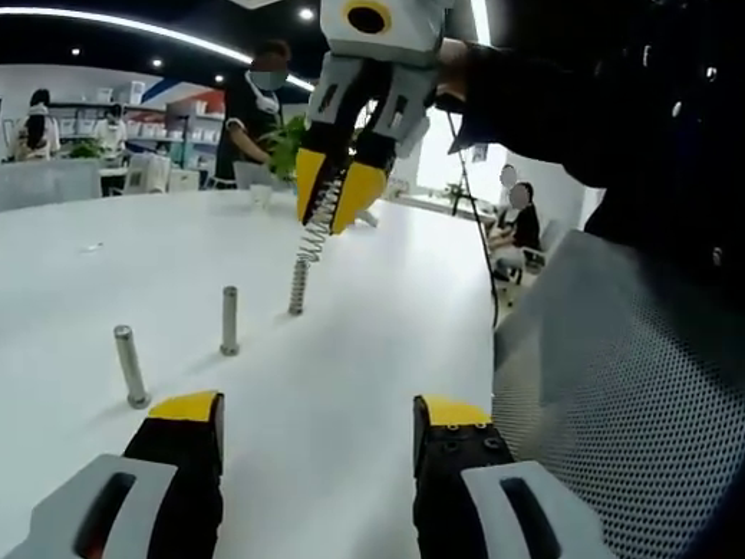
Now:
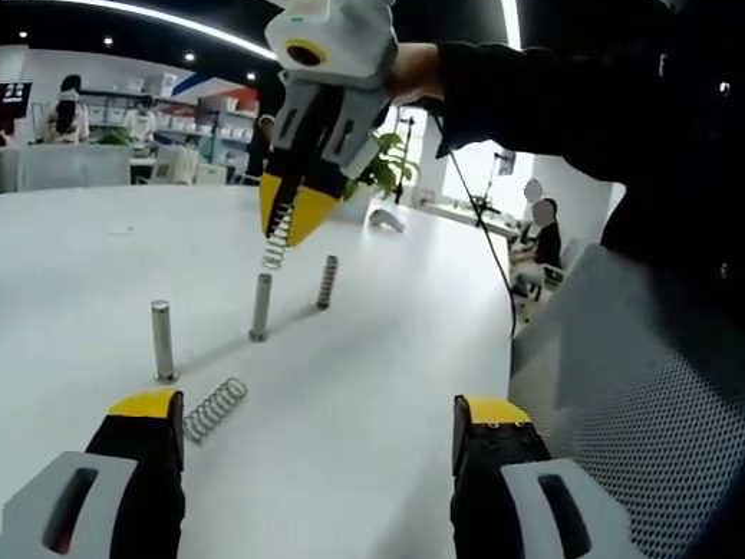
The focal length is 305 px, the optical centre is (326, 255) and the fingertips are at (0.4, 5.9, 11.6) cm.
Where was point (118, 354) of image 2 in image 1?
[94, 375]
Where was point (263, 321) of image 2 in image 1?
[233, 334]
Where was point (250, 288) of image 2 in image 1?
[218, 302]
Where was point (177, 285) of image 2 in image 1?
[149, 301]
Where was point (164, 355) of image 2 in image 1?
[133, 380]
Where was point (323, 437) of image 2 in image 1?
[300, 451]
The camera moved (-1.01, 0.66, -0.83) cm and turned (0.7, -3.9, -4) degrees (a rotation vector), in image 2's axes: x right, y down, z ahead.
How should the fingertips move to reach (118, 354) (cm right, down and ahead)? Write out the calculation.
Same point in image 1: (94, 375)
Lens distortion: too large to triangulate
Depth by eye ≈ 17.9 cm
Right of the camera ≈ -15.5 cm
Down from the camera ≈ 7.3 cm
Offset = (right, down, depth) - fingertips = (-15.5, 7.3, 17.9) - (0.4, 5.9, 11.6) = (-15.9, 1.4, 6.3) cm
Between the fingers? no
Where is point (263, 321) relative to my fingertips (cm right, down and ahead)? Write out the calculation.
Same point in image 1: (233, 334)
Lens distortion: too large to triangulate
Depth by eye ≈ 24.0 cm
Right of the camera ≈ -5.2 cm
Down from the camera ≈ 5.3 cm
Offset = (right, down, depth) - fingertips = (-5.2, 5.3, 24.0) - (0.4, 5.9, 11.6) = (-5.6, -0.6, 12.4) cm
Between the fingers? no
